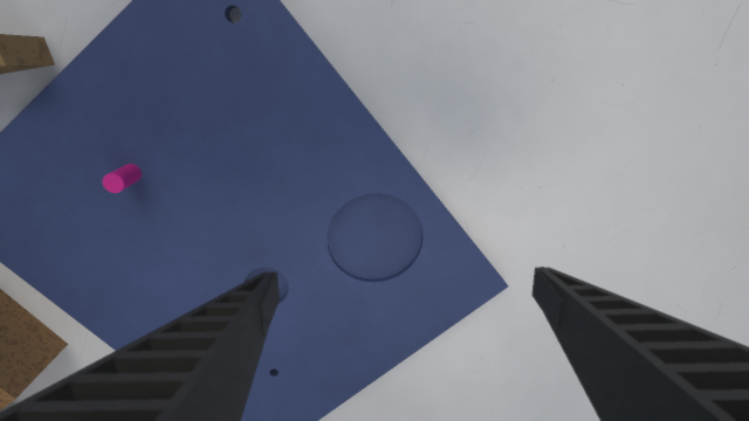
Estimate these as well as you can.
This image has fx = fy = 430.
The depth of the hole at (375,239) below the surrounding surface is 0.004m.
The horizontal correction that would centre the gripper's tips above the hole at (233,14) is 0.113m.
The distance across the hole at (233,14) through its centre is 0.007m.
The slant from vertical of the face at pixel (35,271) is 90°.
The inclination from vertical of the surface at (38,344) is 0°.
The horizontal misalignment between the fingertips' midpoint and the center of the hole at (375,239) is 0.014m.
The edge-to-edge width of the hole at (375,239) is 0.049m.
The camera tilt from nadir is 20°.
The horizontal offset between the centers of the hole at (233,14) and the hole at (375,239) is 0.121m.
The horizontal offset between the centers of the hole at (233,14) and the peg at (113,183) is 0.086m.
